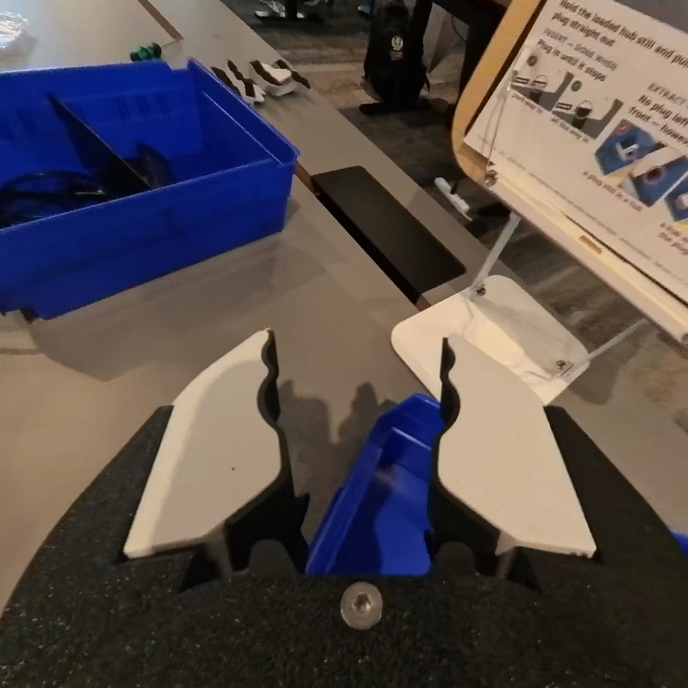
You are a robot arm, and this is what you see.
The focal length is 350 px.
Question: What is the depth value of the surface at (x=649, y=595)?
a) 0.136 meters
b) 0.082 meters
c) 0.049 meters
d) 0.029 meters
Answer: c

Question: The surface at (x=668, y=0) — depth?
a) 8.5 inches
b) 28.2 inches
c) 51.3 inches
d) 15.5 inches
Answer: a

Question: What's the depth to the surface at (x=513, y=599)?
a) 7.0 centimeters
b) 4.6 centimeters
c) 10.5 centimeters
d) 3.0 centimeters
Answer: b

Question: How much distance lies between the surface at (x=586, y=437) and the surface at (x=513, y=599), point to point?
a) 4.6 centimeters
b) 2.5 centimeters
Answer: a

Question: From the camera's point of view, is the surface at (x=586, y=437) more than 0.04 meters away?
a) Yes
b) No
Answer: a

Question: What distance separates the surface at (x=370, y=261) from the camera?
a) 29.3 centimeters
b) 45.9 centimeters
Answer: b

